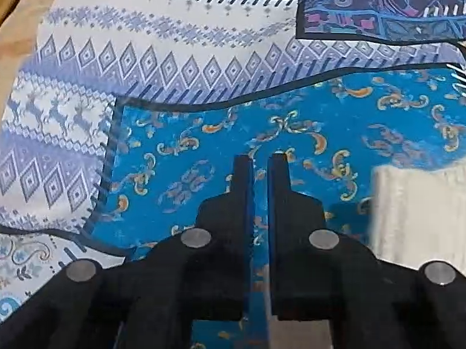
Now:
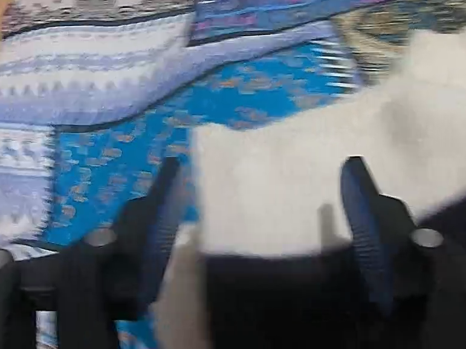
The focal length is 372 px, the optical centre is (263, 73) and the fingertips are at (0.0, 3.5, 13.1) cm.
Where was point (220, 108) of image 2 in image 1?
[343, 118]
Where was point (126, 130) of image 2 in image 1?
[210, 119]
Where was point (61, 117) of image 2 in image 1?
[128, 87]
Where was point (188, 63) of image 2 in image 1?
[298, 57]
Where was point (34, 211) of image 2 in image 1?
[77, 194]
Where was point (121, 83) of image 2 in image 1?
[207, 61]
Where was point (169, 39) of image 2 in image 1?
[270, 24]
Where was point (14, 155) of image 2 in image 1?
[61, 122]
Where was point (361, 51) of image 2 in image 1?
out of view
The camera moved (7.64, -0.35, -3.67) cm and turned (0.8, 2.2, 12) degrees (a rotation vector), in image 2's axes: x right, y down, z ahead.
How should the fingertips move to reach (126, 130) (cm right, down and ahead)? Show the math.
In image 1: (210, 119)
Lens distortion: too large to triangulate
Depth by eye ~ 29.8 cm
Right of the camera ~ -11.6 cm
Down from the camera ~ 4.9 cm
From the fingertips = (right, down, depth) - fingertips = (-11.6, 4.9, 29.8) - (0.0, 3.5, 13.1) = (-11.6, 1.4, 16.7) cm
Is that point where the fingertips would close? no
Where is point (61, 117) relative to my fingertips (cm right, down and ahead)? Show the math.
In image 1: (128, 87)
Lens distortion: too large to triangulate
Depth by eye ~ 30.3 cm
Right of the camera ~ -18.5 cm
Down from the camera ~ 4.1 cm
From the fingertips = (right, down, depth) - fingertips = (-18.5, 4.1, 30.3) - (0.0, 3.5, 13.1) = (-18.5, 0.6, 17.2) cm
Is that point where the fingertips would close? no
